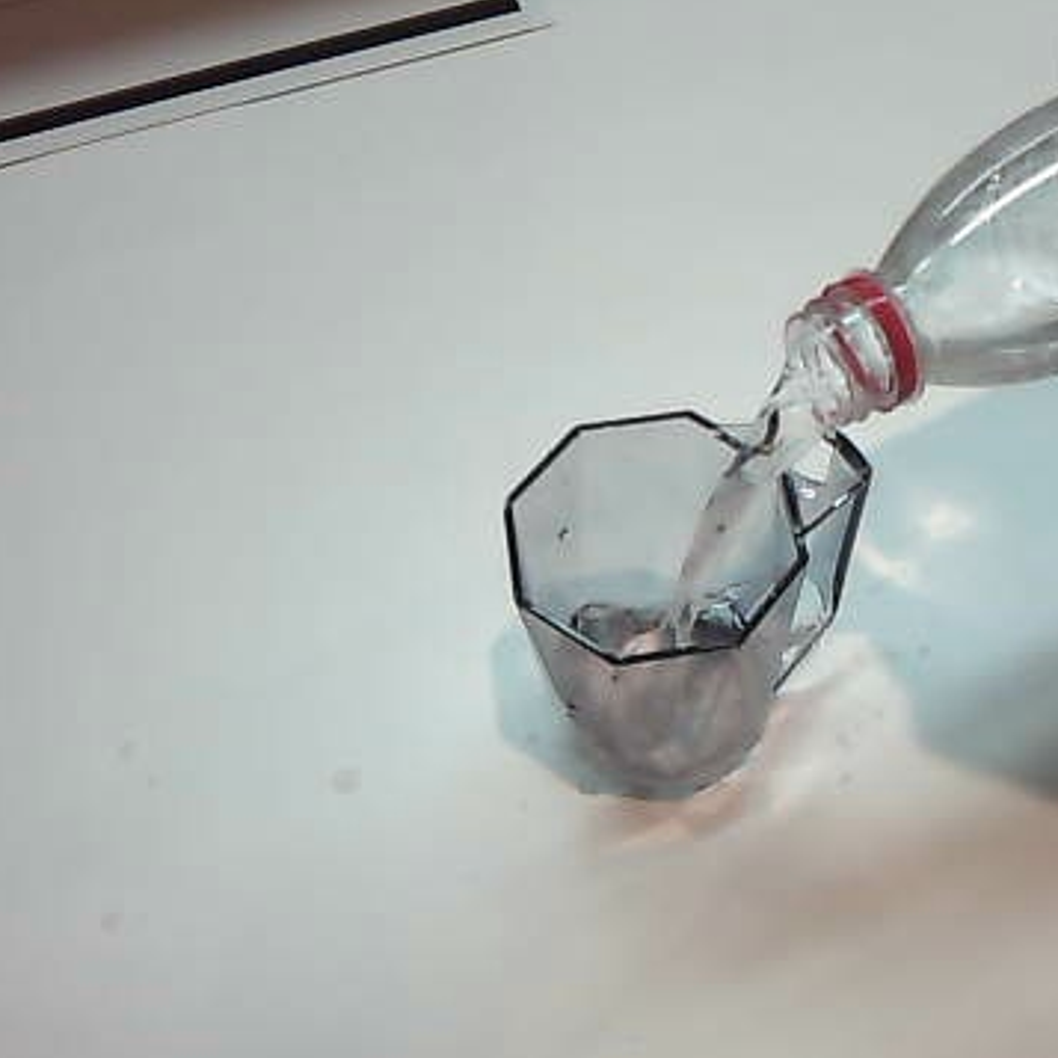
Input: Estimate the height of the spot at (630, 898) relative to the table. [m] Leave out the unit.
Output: 0.000
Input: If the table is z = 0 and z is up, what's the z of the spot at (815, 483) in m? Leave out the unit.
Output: 0.098
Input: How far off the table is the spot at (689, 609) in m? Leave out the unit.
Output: 0.028
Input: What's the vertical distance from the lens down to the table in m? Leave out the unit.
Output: 0.396
